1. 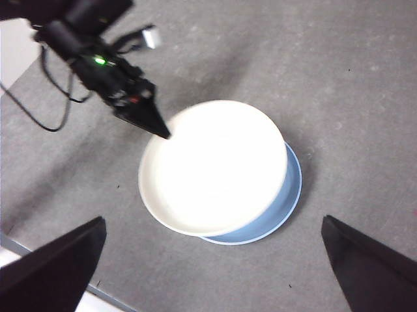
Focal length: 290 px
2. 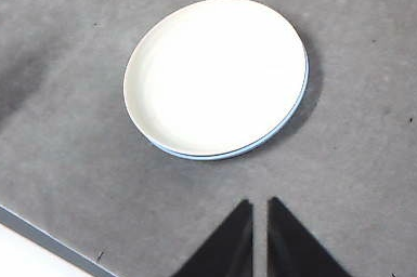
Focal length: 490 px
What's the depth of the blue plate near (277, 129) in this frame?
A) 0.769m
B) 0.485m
B
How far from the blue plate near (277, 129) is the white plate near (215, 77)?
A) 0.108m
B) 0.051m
A
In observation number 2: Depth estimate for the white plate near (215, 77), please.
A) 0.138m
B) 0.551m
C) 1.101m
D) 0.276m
B
